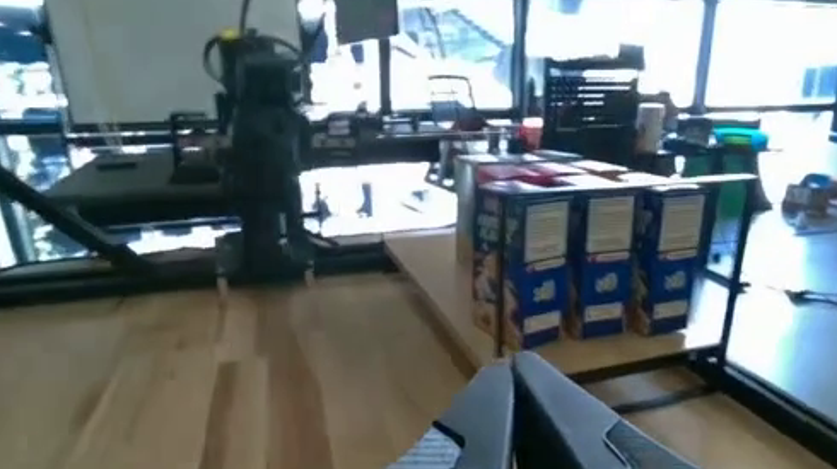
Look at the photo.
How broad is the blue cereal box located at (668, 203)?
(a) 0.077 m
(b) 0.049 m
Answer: b
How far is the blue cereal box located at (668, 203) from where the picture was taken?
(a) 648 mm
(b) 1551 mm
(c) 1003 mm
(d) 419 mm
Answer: d
